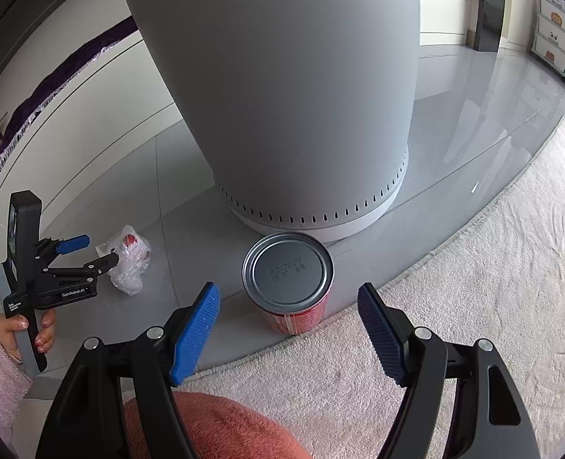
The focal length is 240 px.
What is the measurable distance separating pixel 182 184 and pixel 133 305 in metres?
0.205

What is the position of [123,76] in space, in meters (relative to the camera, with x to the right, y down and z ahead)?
(-0.322, -0.303, 0.319)

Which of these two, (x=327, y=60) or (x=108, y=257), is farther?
(x=108, y=257)

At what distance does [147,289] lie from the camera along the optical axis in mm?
282

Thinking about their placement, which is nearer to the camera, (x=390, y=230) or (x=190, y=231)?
(x=390, y=230)

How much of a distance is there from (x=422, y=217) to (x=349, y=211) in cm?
11.6

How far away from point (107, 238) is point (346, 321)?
0.409 metres

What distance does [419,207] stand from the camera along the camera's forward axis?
0.851 ft

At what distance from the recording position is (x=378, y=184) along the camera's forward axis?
0.197 m

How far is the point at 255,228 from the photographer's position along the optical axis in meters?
0.272

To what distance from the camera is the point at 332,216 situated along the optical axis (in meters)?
0.214

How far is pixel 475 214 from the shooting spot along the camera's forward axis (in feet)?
0.772

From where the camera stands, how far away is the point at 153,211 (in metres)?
0.347

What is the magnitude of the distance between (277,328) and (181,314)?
0.132 metres

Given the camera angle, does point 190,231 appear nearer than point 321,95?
No

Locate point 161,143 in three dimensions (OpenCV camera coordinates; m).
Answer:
(-0.262, -0.185, 0.441)

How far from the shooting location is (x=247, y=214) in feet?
0.824

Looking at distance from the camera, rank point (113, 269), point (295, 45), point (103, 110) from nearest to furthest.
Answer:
point (295, 45)
point (113, 269)
point (103, 110)

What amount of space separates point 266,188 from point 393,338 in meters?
0.148

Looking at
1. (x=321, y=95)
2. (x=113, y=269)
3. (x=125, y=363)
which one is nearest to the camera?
(x=125, y=363)

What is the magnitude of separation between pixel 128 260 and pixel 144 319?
0.080 metres

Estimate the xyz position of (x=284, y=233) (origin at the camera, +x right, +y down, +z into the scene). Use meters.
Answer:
(0.001, 0.003, 0.172)

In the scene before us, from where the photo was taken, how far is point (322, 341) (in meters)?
0.209
